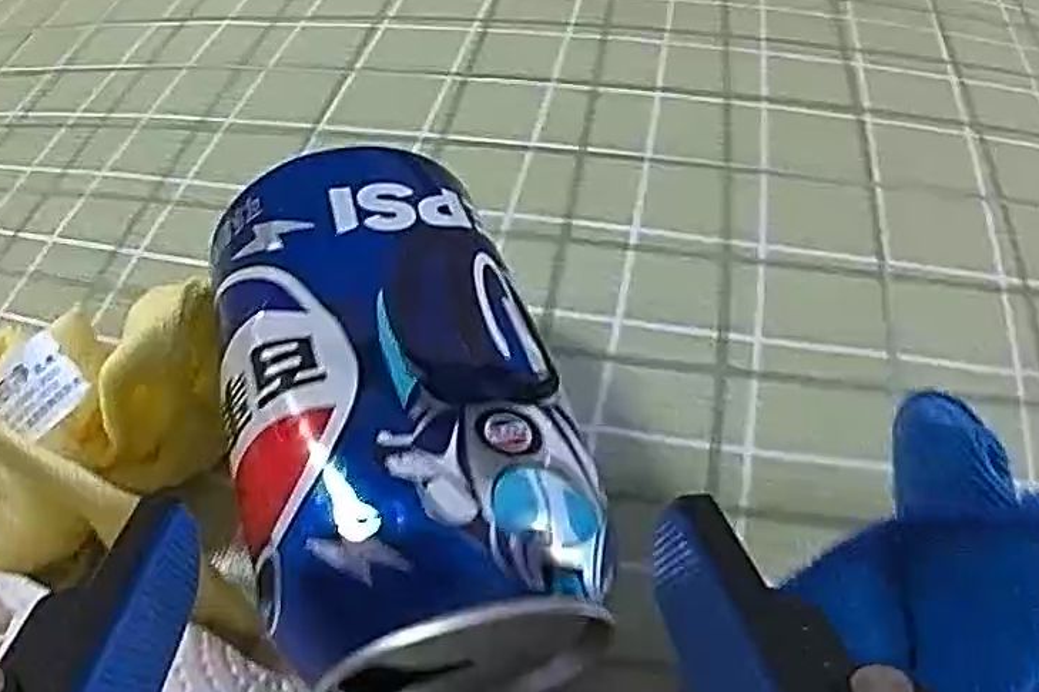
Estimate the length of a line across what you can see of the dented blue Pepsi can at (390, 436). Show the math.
Actual span: about 5.6 cm
Opposite edges: (229, 476), (564, 394)
Apparent span = sqrt((564 - 229)^2 + (476 - 394)^2) = 345 px
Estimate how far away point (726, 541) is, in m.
0.100
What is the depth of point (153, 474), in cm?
18.0
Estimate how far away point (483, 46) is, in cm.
30.9
